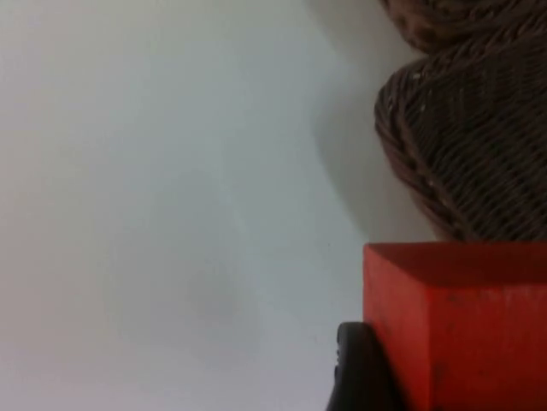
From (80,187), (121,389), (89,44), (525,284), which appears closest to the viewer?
(525,284)

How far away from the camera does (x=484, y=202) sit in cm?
32.7

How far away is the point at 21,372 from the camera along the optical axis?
0.966ft

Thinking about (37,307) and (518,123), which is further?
(518,123)

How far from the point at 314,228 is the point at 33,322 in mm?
173

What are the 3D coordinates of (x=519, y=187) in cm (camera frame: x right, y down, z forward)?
(15.1, -1.7, 33.0)

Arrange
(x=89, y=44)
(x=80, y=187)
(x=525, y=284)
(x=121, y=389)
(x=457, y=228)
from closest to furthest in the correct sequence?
(x=525, y=284) < (x=457, y=228) < (x=121, y=389) < (x=80, y=187) < (x=89, y=44)

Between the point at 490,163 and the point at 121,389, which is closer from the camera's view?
the point at 121,389

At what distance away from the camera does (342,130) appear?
350 mm

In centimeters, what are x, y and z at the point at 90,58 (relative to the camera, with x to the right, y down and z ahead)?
(-12.5, -10.4, 35.3)

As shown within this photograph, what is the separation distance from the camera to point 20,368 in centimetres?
29.5

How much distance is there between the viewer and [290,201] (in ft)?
1.095

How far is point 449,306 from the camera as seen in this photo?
78 mm

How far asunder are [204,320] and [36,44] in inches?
8.54

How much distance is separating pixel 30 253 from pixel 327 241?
0.179 metres

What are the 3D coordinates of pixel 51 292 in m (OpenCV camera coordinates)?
(-0.131, 0.045, 0.308)

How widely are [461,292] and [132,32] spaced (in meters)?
0.338

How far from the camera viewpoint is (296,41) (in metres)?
0.368

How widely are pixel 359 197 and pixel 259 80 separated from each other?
10.5cm

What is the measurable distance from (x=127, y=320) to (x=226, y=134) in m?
0.131

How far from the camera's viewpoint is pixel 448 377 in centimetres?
7.9

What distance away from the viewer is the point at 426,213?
27.4 cm

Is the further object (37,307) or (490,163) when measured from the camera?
(490,163)
